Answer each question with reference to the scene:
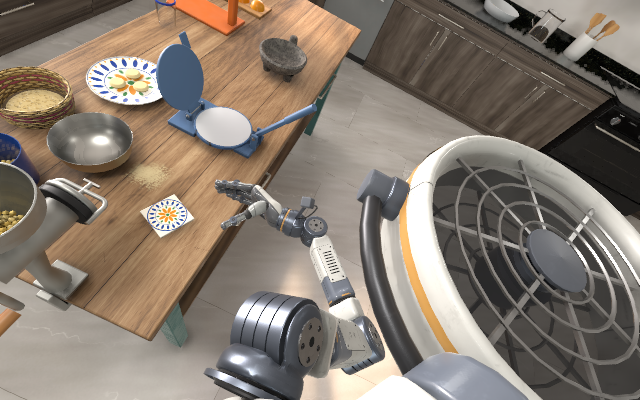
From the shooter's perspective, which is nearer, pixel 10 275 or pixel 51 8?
pixel 10 275

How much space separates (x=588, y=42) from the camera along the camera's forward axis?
2600 millimetres

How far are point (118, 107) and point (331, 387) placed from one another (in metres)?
1.551

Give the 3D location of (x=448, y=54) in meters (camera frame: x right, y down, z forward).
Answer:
(1.238, -1.402, 2.828)

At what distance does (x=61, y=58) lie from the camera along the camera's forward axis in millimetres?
994

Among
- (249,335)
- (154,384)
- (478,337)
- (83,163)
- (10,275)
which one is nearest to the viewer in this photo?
(478,337)

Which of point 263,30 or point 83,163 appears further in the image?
point 263,30

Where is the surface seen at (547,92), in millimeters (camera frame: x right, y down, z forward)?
(2151, -1016, 2774)

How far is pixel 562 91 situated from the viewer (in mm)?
2727

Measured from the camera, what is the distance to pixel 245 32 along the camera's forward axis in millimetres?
1412

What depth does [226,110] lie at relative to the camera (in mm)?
1066

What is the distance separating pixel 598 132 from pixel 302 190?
288.8cm

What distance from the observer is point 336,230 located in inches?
79.32

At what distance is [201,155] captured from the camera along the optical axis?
96.7cm

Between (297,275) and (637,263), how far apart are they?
1575 mm

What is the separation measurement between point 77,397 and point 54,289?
0.922 m

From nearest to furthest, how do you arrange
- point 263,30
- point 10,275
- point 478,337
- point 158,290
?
point 478,337 < point 10,275 < point 158,290 < point 263,30

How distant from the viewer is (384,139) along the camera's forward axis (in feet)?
8.880

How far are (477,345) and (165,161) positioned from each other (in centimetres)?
95.6

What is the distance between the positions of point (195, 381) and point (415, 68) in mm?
3167

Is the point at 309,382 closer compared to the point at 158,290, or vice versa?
the point at 158,290

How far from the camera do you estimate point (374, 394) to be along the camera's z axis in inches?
5.24

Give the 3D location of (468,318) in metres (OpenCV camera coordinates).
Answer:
(0.096, 0.077, 0.190)
